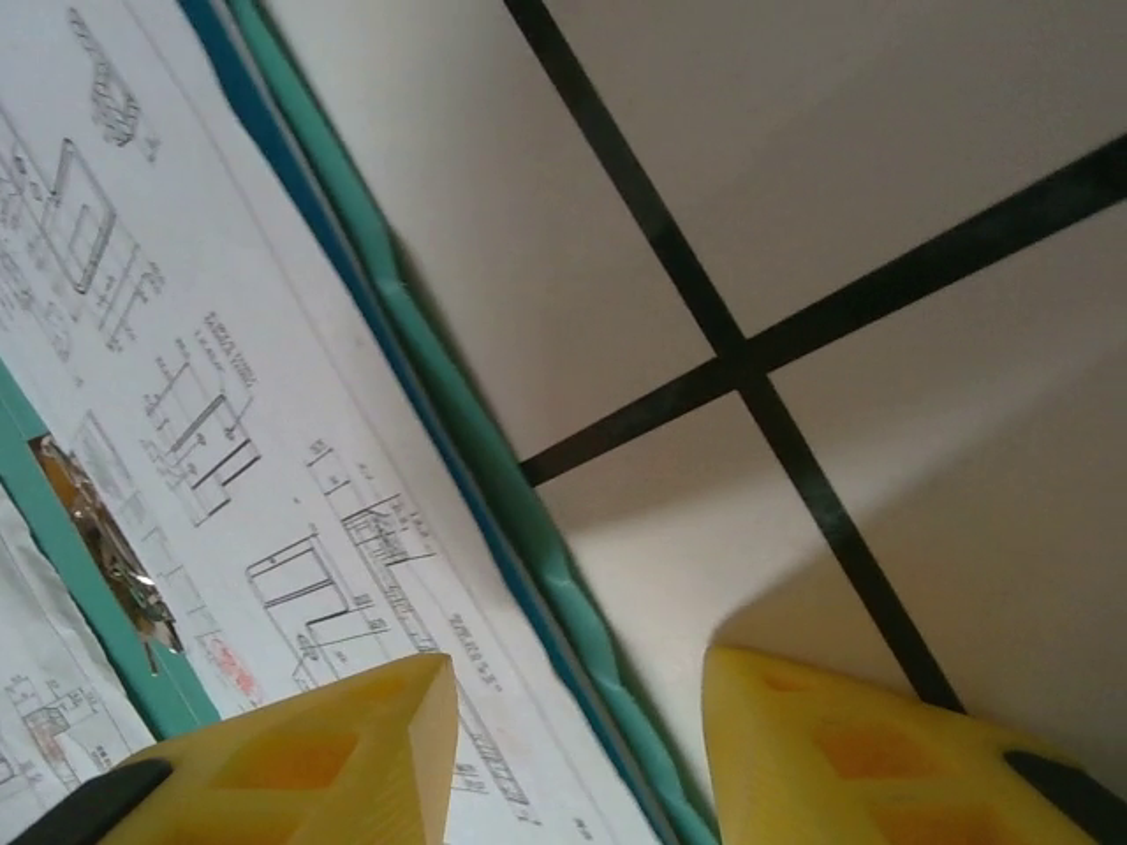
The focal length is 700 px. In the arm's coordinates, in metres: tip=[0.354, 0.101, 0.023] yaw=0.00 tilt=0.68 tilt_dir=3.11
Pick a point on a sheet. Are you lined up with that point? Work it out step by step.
Sheet: pixel (212, 352)
Spot straight below the gripper: (619, 646)
Offset right in the picture: about -0.094 m
Offset up in the picture: about 0.028 m
Picture right, in the arm's axes = (cos(yaw), sin(yaw)) = (cos(0.00), sin(0.00)) = (1.000, 0.000)
Picture up, in the arm's axes = (-sin(yaw), cos(yaw)) = (0.000, 1.000)
Move = offset right * picture right + offset up * picture up = -0.094 * (1.000, 0.000) + 0.028 * (0.000, 1.000) = (-0.094, 0.028) m
New position = tip + move = (0.354, 0.101) + (-0.094, 0.028) = (0.260, 0.129) m
Distance to move = sqrt((-0.094)^2 + 0.028^2) = 0.098 m
Lined up (within 0.02 m)? 0.098 >= 0.02, so no
